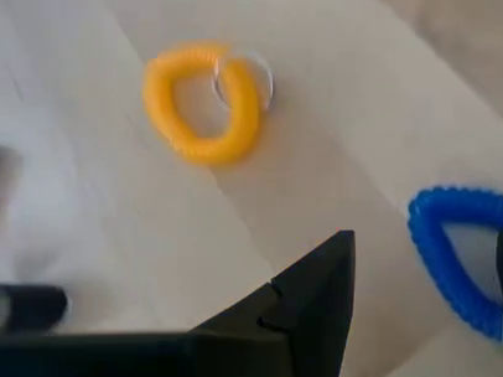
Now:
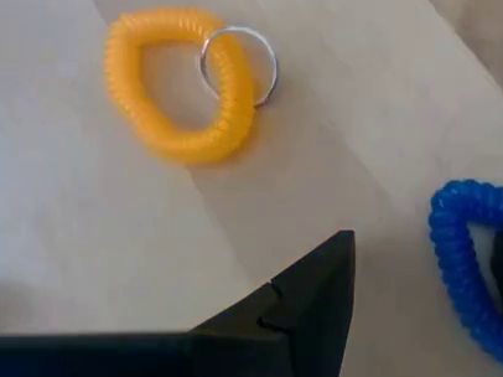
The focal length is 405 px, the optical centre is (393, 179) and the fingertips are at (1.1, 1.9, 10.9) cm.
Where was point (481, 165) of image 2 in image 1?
[461, 162]
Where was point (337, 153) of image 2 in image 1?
[332, 150]
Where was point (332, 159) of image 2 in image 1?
[328, 155]
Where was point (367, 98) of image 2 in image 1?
[353, 103]
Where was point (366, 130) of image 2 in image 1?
[355, 131]
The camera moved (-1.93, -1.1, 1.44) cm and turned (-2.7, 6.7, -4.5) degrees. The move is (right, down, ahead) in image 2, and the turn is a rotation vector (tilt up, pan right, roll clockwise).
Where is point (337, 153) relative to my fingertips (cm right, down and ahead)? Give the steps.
Same point in image 1: (332, 150)
Lens distortion: small
Without the rotation = (332, 150) rotated by (2.7, -6.7, 4.5) degrees = (285, 123)
Shift in x = 285 - 337 = -52 px
Pixels from centre = 285 - 393 = -108 px
Depth = (focal length × move right - pixels from centre × move ahead) / shift = (405 × (-1.93) - (-108) × 1.44) / (-52) = (-781.65 - (-155.52)) / (-52) = -626.13 / (-52) = 12.0 cm
Right of the camera = (x - centre x) × depth / focal length = (337 - 393) × 12.0 / 405 = -1.7 cm
Down from the camera = (y - centre y) × depth / focal length = (153 - 179) × 12.0 / 405 = -0.8 cm
Offset = (right, down, depth) - fingertips = (-1.7, -0.8, 12.0) - (1.1, 1.9, 10.9) = (-2.8, -2.7, 1.1) cm
Between the fingers? no
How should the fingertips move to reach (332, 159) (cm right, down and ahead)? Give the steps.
Same point in image 1: (328, 155)
Lens distortion: small
Without the rotation = (328, 155) rotated by (2.7, -6.7, 4.5) degrees = (281, 128)
Shift in x = 281 - 332 = -51 px
Pixels from centre = 281 - 393 = -112 px
Depth = (focal length × move right - pixels from centre × move ahead) / shift = (405 × (-1.93) - (-112) × 1.44) / (-51) = (-781.65 - (-161.28)) / (-51) = -620.37 / (-51) = 12.2 cm
Right of the camera = (x - centre x) × depth / focal length = (332 - 393) × 12.2 / 405 = -1.8 cm
Down from the camera = (y - centre y) × depth / focal length = (159 - 179) × 12.2 / 405 = -0.6 cm
Offset = (right, down, depth) - fingertips = (-1.8, -0.6, 12.2) - (1.1, 1.9, 10.9) = (-2.9, -2.5, 1.3) cm
Between the fingers? no
